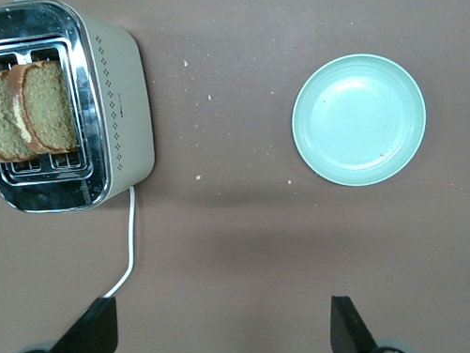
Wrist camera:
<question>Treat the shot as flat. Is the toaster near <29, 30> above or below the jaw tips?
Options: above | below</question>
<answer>above</answer>
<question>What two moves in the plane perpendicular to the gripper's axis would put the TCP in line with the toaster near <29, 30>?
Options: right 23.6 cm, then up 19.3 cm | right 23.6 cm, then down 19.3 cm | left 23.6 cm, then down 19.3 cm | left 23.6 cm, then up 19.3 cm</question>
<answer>left 23.6 cm, then up 19.3 cm</answer>
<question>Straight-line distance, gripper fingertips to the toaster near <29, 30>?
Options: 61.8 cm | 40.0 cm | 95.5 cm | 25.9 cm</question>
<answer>40.0 cm</answer>
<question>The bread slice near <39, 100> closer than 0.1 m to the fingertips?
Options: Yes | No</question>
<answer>No</answer>
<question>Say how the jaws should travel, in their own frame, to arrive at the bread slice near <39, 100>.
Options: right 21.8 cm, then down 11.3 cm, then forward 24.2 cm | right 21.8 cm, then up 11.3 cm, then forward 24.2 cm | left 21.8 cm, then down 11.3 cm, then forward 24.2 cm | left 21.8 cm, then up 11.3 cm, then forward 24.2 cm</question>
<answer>left 21.8 cm, then up 11.3 cm, then forward 24.2 cm</answer>
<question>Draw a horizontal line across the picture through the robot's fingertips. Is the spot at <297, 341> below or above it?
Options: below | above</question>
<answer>below</answer>
